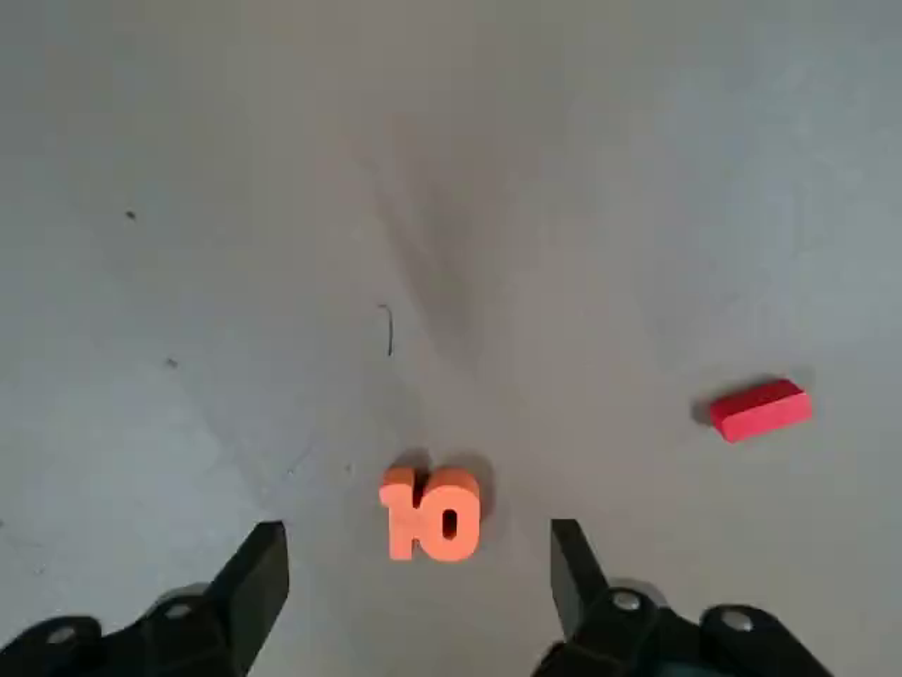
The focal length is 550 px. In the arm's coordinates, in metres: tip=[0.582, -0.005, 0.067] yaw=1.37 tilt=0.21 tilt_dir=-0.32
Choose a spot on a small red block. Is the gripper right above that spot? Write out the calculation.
Small red block: pixel (758, 409)
Where the gripper would land: (435, 428)
Gap right in the image ≈ 0.120 m
Gap up in the image ≈ 0.013 m
Image right, in the arm's axes = (cos(yaw), sin(yaw)) = (cos(1.37), sin(1.37)) = (0.199, 0.980)
Image up, in the arm's axes = (-sin(yaw), cos(yaw)) = (-0.980, 0.199)
Move = gap right * image right + gap up * image up = 0.120 * (0.199, 0.980) + 0.013 * (-0.980, 0.199) = (0.011, 0.120) m
Goal = tip + move = (0.582, -0.005) + (0.011, 0.120) = (0.593, 0.115) m
Distance to move = sqrt(0.011^2 + 0.120^2) = 0.121 m
Lined up (within 0.02 m)? 0.121 >= 0.02, so no
